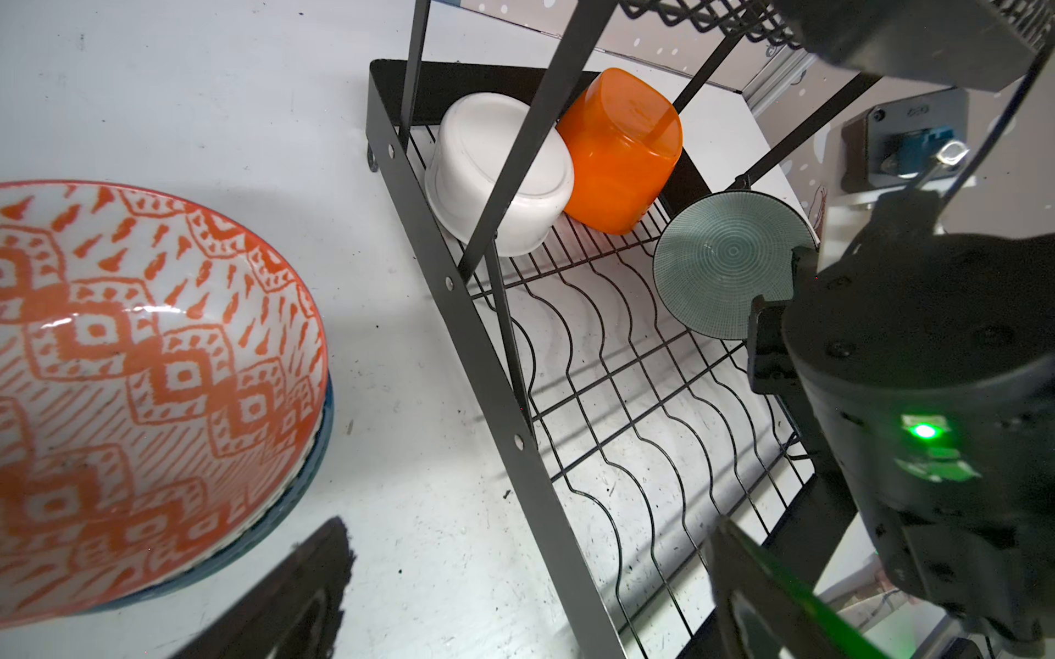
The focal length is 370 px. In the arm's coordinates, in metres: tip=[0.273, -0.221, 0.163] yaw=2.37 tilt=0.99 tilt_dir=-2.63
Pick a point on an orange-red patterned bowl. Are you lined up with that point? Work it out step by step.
Orange-red patterned bowl: pixel (143, 370)
Spot straight below the gripper: (418, 527)
Gap right in the picture ≈ -0.123 m
Gap up in the picture ≈ 0.053 m
Picture right, in the arm's axes = (cos(yaw), sin(yaw)) = (cos(2.37), sin(2.37)) = (-0.717, 0.697)
Picture up, in the arm's axes = (-sin(yaw), cos(yaw)) = (-0.697, -0.717)
Move = gap right × picture right + gap up × picture up = -0.123 × (-0.717, 0.697) + 0.053 × (-0.697, -0.717) = (0.051, -0.124) m
Target = tip + move = (0.273, -0.221) + (0.051, -0.124) = (0.324, -0.345) m
Distance to move = √(0.051² + (-0.124)²) = 0.134 m
Lined up (within 0.02 m)? 0.134 ≥ 0.02, so no
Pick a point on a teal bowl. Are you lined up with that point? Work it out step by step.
Teal bowl: pixel (719, 262)
Spot straight below the gripper: (418, 527)
Gap right in the picture ≈ 0.205 m
Gap up in the picture ≈ 0.177 m
Picture right, in the arm's axes = (cos(yaw), sin(yaw)) = (cos(2.37), sin(2.37)) = (-0.717, 0.697)
Picture up, in the arm's axes = (-sin(yaw), cos(yaw)) = (-0.697, -0.717)
Move = gap right × picture right + gap up × picture up = 0.205 × (-0.717, 0.697) + 0.177 × (-0.697, -0.717) = (-0.270, 0.016) m
Target = tip + move = (0.273, -0.221) + (-0.270, 0.016) = (0.003, -0.205) m
Distance to move = √((-0.270)² + 0.016²) = 0.270 m
Lined up (within 0.02 m)? 0.270 ≥ 0.02, so no
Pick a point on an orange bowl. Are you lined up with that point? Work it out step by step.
Orange bowl: pixel (622, 153)
Spot straight below the gripper: (418, 527)
Gap right in the picture ≈ 0.108 m
Gap up in the picture ≈ 0.235 m
Picture right, in the arm's axes = (cos(yaw), sin(yaw)) = (cos(2.37), sin(2.37)) = (-0.717, 0.697)
Picture up, in the arm's axes = (-sin(yaw), cos(yaw)) = (-0.697, -0.717)
Move = gap right × picture right + gap up × picture up = 0.108 × (-0.717, 0.697) + 0.235 × (-0.697, -0.717) = (-0.241, -0.093) m
Target = tip + move = (0.273, -0.221) + (-0.241, -0.093) = (0.032, -0.314) m
Distance to move = √((-0.241)² + (-0.093)²) = 0.258 m
Lined up (within 0.02 m)? 0.258 ≥ 0.02, so no
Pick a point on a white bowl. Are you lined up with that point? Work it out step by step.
White bowl: pixel (474, 143)
Spot straight below the gripper: (418, 527)
Gap right in the picture ≈ -0.001 m
Gap up in the picture ≈ 0.212 m
Picture right, in the arm's axes = (cos(yaw), sin(yaw)) = (cos(2.37), sin(2.37)) = (-0.717, 0.697)
Picture up, in the arm's axes = (-sin(yaw), cos(yaw)) = (-0.697, -0.717)
Move = gap right × picture right + gap up × picture up = -0.001 × (-0.717, 0.697) + 0.212 × (-0.697, -0.717) = (-0.147, -0.153) m
Target = tip + move = (0.273, -0.221) + (-0.147, -0.153) = (0.126, -0.374) m
Distance to move = √((-0.147)² + (-0.153)²) = 0.212 m
Lined up (within 0.02 m)? 0.212 ≥ 0.02, so no
